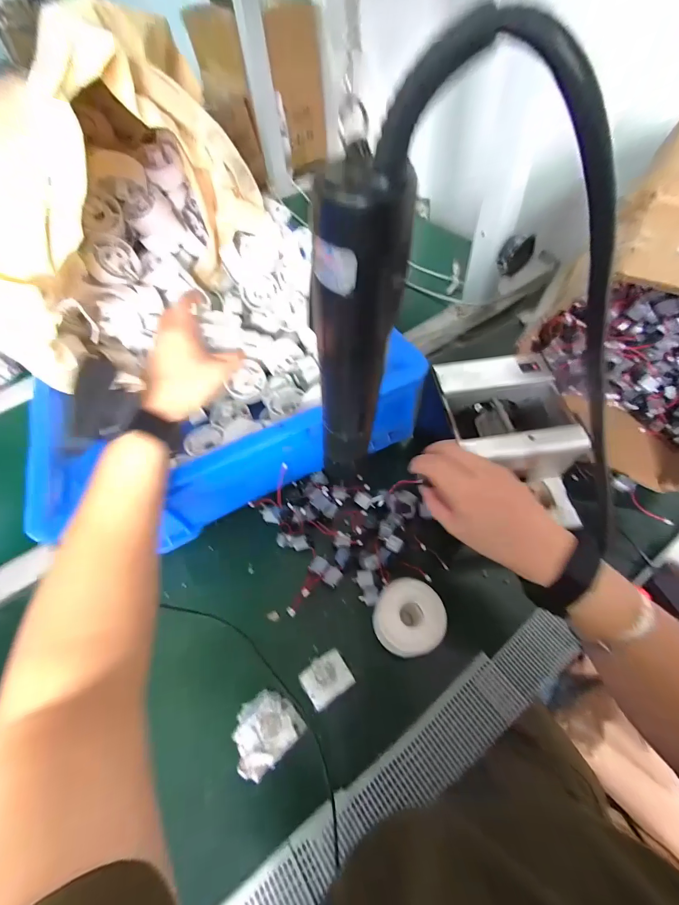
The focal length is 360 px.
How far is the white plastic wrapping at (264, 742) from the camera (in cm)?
34.5
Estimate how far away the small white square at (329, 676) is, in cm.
36.7
